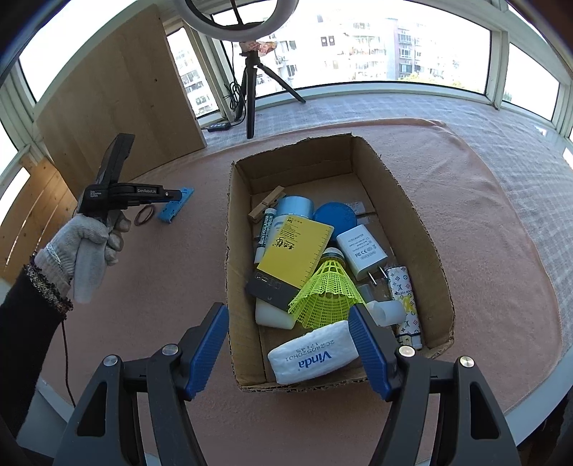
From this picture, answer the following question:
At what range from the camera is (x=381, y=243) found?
0.230 m

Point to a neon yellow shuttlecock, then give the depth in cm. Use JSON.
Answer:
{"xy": [324, 290], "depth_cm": 16.5}

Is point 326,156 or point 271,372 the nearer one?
point 271,372

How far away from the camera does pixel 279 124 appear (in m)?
0.431

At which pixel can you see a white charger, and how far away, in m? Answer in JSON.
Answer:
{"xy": [361, 251], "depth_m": 0.203}

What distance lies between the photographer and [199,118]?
1.728 ft

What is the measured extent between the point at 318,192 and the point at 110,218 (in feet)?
0.977

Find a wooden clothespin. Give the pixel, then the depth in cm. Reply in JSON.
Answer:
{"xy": [274, 196], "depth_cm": 27.6}

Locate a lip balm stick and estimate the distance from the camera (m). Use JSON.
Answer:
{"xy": [263, 233], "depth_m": 0.246}

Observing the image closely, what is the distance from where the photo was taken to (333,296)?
0.164 metres

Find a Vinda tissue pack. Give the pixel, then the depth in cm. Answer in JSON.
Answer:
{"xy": [311, 355], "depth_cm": 12.9}

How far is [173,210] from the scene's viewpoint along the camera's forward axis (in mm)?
336

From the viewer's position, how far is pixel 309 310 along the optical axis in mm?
179

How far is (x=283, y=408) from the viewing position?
0.167 metres

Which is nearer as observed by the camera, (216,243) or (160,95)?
(216,243)

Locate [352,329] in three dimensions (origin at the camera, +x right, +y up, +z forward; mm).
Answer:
(34, -42, 105)

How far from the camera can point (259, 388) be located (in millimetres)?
127

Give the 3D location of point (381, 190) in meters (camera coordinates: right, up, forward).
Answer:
(0.105, 0.066, 0.227)

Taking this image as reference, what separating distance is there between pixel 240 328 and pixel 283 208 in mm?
136

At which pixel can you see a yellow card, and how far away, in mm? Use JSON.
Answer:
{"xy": [297, 251], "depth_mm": 212}

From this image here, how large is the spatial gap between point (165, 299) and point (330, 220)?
0.765 feet

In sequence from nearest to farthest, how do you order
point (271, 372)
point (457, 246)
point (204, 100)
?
point (271, 372) → point (457, 246) → point (204, 100)

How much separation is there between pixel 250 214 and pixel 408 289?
0.197 metres
